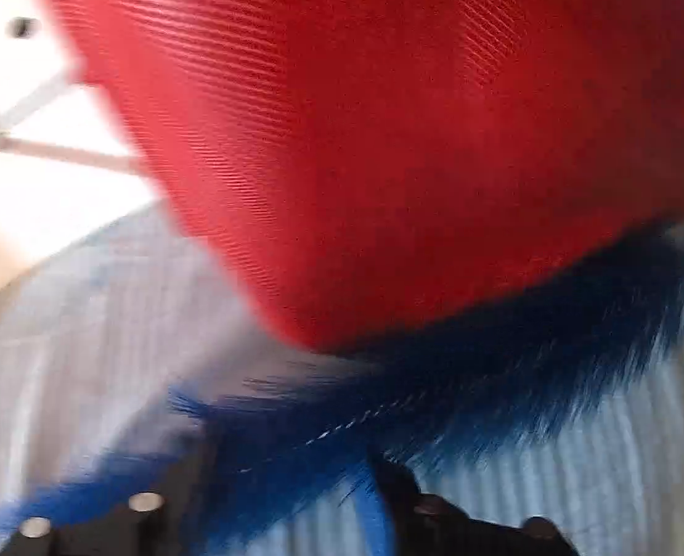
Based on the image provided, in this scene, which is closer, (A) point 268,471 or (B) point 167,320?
(A) point 268,471

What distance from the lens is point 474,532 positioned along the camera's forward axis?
0.062m

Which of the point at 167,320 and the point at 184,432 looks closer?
the point at 184,432

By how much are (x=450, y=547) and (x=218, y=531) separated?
0.076 meters

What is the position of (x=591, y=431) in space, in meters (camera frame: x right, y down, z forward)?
(0.091, 0.049, 0.105)

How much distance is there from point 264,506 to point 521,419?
8.7cm

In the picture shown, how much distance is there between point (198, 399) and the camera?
4.93 inches

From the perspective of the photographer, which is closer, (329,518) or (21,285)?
(329,518)

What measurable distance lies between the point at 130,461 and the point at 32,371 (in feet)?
0.277

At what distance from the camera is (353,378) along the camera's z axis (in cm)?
12.0

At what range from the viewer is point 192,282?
0.509ft

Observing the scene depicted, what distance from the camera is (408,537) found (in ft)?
0.205

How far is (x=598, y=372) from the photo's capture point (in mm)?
110

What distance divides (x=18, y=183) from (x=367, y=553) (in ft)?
0.738

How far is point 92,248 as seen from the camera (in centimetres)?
17.8

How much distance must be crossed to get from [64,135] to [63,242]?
0.236 feet

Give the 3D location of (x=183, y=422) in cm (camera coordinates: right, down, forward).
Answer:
(-5.6, 5.1, 12.1)

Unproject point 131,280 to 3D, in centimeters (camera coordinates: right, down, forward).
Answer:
(-9.8, -0.1, 16.0)

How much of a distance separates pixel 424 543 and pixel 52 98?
0.207m

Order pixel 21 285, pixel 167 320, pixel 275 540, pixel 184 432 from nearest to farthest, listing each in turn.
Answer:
pixel 275 540, pixel 184 432, pixel 167 320, pixel 21 285

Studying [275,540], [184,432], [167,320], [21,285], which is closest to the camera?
[275,540]

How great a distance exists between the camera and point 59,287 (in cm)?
16.6

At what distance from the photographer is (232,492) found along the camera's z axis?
9.8 cm
